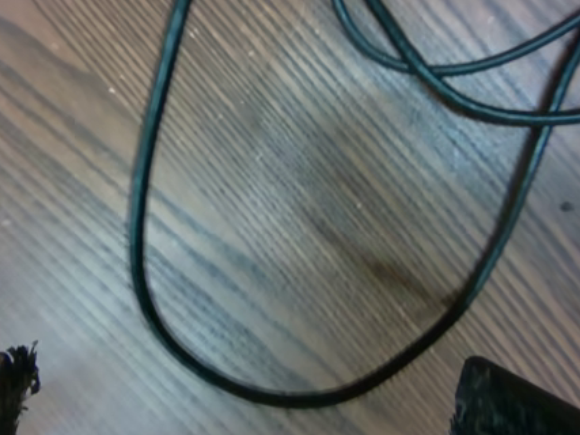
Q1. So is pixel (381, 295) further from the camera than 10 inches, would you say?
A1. no

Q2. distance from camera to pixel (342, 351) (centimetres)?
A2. around 18.1 centimetres

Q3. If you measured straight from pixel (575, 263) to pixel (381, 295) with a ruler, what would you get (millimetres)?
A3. around 67 millimetres

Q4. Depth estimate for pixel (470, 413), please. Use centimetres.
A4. around 9.5 centimetres

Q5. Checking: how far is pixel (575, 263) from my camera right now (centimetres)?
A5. around 16.4 centimetres

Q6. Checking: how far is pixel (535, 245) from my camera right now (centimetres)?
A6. around 16.5 centimetres

